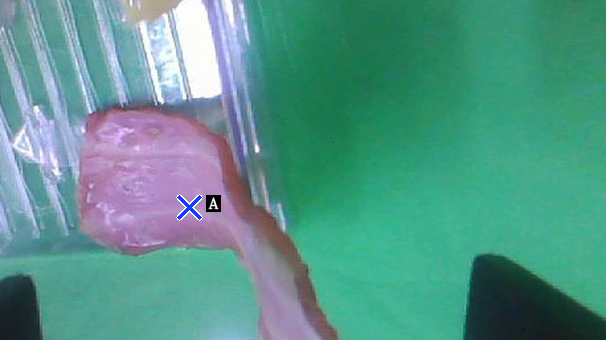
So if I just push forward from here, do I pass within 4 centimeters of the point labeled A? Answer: yes
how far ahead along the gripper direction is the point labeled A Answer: 7.4 centimeters
